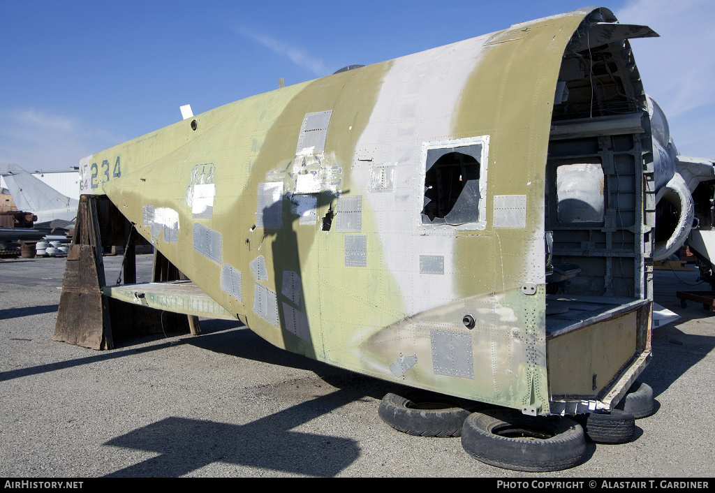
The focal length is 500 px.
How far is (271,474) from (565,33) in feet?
15.6

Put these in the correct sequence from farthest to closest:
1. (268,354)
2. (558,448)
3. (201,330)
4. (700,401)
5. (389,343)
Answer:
(201,330) → (268,354) → (700,401) → (389,343) → (558,448)

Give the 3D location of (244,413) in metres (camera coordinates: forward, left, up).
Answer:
(5.74, 1.29, -1.91)

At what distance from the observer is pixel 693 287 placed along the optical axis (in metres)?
17.6

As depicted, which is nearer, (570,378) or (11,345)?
(570,378)

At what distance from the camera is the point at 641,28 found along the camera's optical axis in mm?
4992

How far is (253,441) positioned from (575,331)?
3.32m

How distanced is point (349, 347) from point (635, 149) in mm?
5027

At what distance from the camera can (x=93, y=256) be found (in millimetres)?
9109

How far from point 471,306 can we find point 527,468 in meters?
1.43

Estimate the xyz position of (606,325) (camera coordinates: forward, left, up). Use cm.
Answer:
(554, -275, -87)

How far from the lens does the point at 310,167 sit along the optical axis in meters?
5.85

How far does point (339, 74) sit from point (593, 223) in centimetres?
440

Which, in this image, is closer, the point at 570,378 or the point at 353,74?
the point at 570,378

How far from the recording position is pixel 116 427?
5.33 metres

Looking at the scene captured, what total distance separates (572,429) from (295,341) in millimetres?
3119

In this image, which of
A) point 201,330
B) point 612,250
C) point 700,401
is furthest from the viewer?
point 201,330

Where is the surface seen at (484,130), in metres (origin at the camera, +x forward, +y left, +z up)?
(4.70, -1.19, 1.08)

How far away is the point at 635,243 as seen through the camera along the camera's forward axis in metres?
7.12

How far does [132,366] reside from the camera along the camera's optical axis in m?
7.82

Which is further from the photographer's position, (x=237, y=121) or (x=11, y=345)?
(x=11, y=345)

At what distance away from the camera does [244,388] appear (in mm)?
6727

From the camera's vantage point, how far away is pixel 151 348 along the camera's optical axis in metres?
9.12
